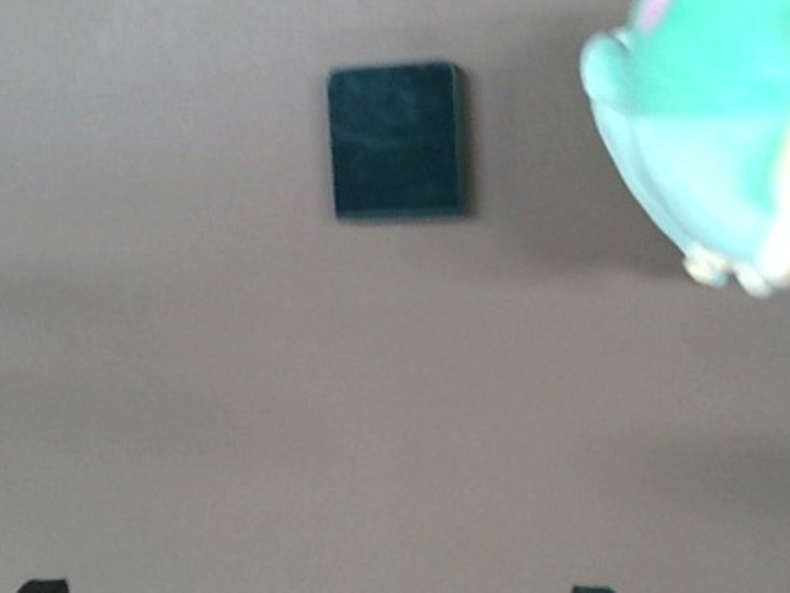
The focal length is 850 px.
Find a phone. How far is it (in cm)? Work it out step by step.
Position in the image: (399, 138)
Opposite edges: (395, 64), (403, 219)
Apparent span = √((403 - 395)² + (219 - 64)²) = 155 px
Actual span ≈ 8.2 cm
Distance from the camera = focal length · actual span / apparent span = 850 · 8.2 / 155 = 45.0 cm
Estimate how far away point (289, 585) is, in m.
0.55
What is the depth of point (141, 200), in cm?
51.3
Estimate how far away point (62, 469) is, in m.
0.57
